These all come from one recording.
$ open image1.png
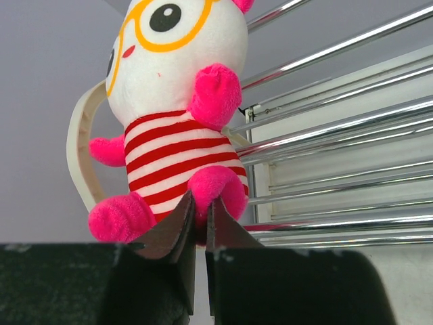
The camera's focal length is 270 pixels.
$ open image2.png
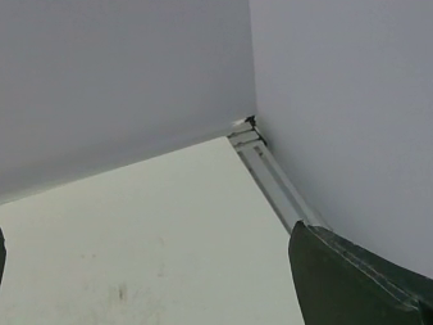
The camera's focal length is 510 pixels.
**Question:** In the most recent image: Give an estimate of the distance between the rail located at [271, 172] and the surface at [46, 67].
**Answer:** 37.9 centimeters

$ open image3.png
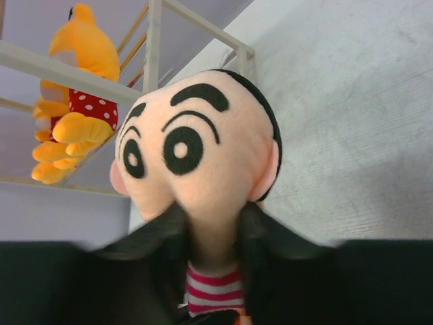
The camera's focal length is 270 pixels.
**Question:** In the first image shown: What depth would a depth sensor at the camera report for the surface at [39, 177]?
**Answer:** 24.0 centimeters

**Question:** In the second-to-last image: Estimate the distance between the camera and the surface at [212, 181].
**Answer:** 77.9 centimeters

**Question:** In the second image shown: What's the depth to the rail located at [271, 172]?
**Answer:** 80.5 centimeters

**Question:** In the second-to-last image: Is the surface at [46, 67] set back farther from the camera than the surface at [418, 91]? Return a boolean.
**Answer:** true

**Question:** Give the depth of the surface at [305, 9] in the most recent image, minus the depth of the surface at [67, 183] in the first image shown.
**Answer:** 13.8 centimeters

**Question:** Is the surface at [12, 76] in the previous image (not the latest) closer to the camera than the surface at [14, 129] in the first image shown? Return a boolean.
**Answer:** false

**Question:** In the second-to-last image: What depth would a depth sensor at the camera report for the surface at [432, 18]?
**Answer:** 41.9 centimeters

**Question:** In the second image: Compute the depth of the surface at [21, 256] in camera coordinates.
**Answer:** 69.7 centimeters

